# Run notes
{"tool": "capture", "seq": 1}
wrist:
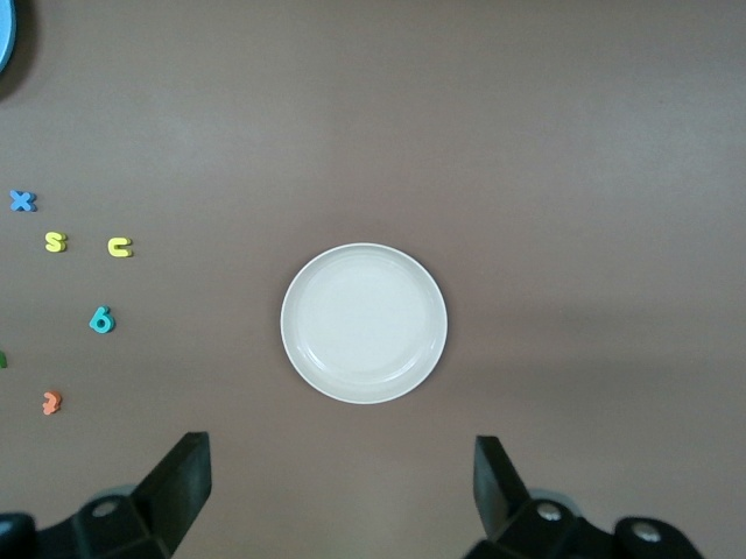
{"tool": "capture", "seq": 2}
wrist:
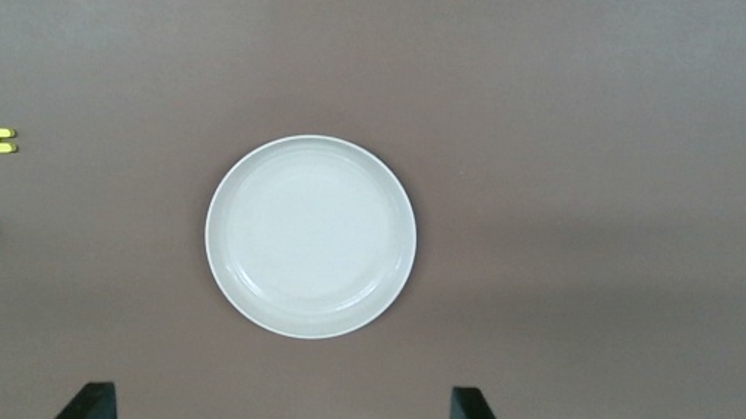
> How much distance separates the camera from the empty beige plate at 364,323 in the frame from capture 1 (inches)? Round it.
Seen from the camera, the empty beige plate at 364,323 in the frame from capture 1 lies at a depth of 22 in.
